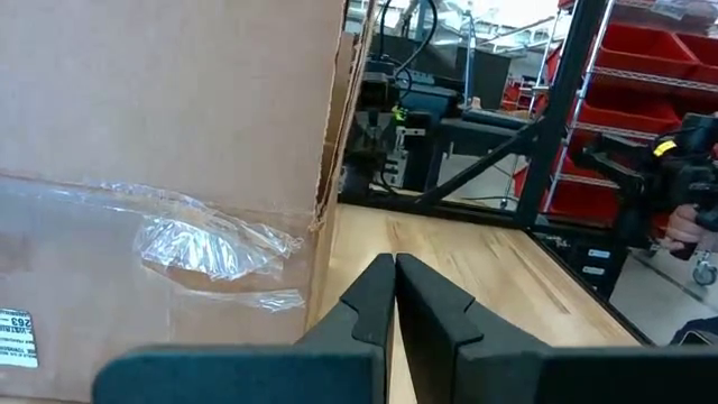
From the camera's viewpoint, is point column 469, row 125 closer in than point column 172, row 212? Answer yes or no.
no

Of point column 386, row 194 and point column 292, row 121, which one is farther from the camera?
point column 386, row 194

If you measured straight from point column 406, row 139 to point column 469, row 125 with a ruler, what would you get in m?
around 0.774 meters

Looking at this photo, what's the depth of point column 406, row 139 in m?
around 0.627 meters

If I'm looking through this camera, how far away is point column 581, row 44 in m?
around 0.692 meters

